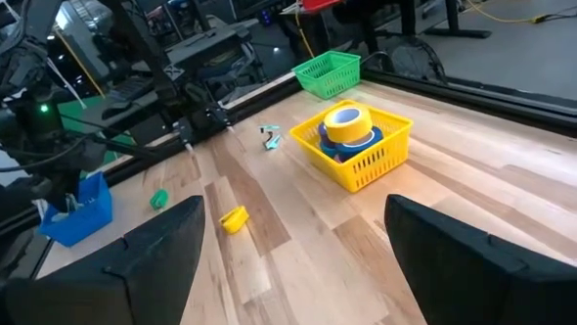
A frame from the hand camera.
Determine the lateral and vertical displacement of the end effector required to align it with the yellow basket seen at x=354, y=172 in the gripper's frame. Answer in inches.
To center the yellow basket seen at x=354, y=172 on the tool axis, the gripper moves 3.6 in to the right and 4.0 in down.
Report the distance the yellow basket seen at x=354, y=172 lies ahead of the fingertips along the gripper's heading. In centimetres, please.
In the gripper's forward direction, the gap from the tips to the yellow basket seen at x=354, y=172 measures 25.4 cm.
